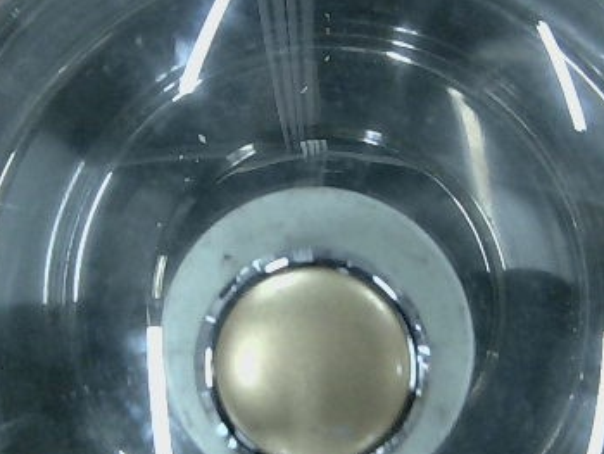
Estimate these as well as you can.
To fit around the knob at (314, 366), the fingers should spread 3.7 cm.
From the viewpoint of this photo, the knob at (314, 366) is 14.2 cm away.
